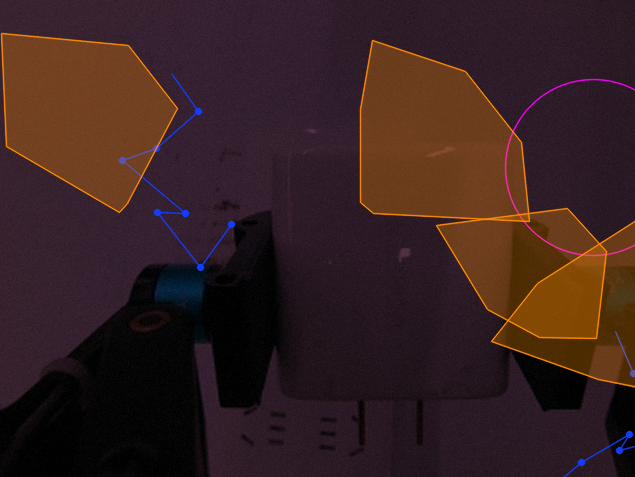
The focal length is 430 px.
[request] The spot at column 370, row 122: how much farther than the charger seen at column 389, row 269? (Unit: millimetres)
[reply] 187 millimeters farther.
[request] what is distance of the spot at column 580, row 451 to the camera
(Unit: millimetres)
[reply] I'd say 210 millimeters.
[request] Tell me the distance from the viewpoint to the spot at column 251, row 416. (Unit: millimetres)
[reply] It's 214 millimeters away.
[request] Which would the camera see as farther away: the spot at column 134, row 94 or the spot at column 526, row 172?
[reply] The spot at column 134, row 94 is farther.
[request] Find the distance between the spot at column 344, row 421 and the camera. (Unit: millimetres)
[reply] It's about 206 millimeters away.
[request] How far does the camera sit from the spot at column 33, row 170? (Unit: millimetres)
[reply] The camera is 296 millimeters from the spot at column 33, row 170.
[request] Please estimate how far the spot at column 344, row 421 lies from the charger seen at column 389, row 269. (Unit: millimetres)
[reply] It comes to 158 millimeters.
